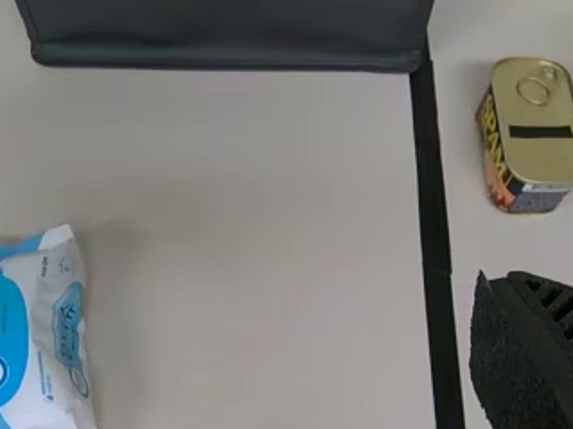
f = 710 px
**Question:** If you stretched a string from the pack at (29, 358) straight to the point at (536, 99), how long would it be?
**Answer:** 0.360 metres

**Question:** Out of the pack at (29, 358) and the point at (69, 108), which is closer in?
**Answer:** The pack at (29, 358)

**Question:** Work out how far the point at (295, 97) is from the camera's viewpoint.
**Answer:** 0.534 metres

**Question:** Give me the range from the camera to the point at (135, 361).
**Answer:** 0.438 metres

**Question:** Give the depth of the point at (356, 288) relative to the camera.
**Answer:** 0.465 metres

